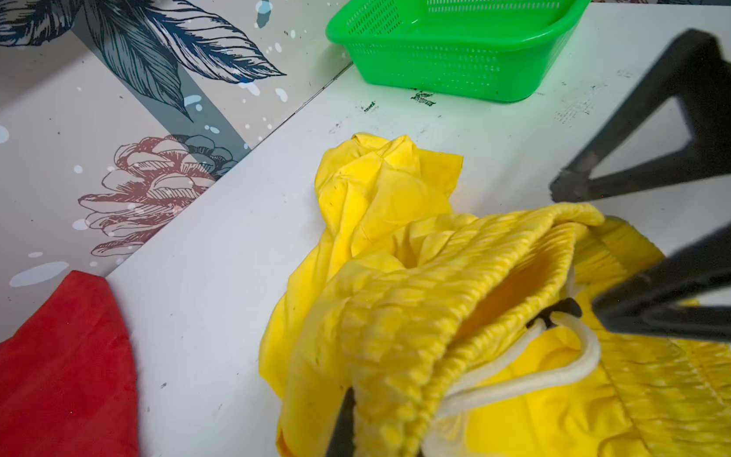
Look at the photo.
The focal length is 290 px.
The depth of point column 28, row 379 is 357 millimeters.
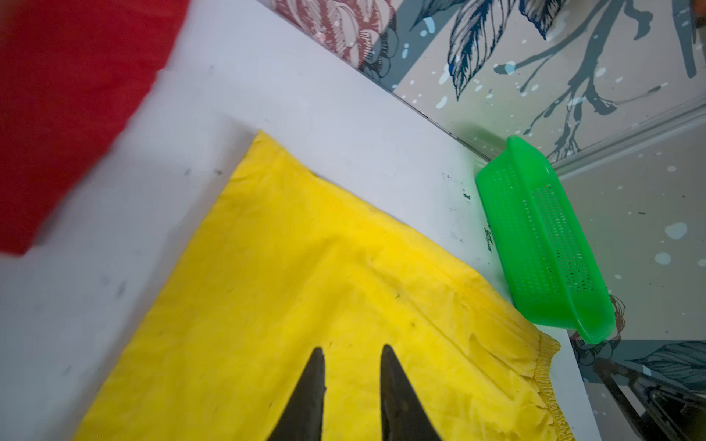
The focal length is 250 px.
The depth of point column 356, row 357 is 241 millimeters.
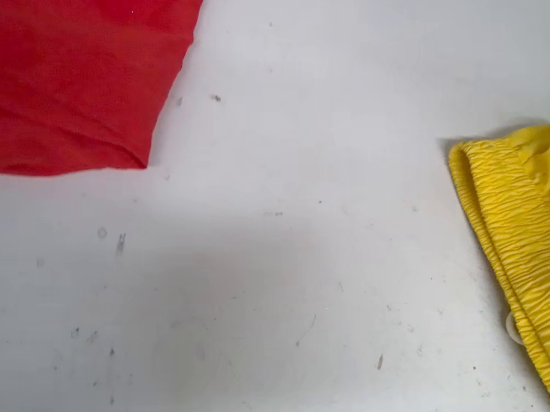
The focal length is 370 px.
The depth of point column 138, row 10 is 251 millimeters.
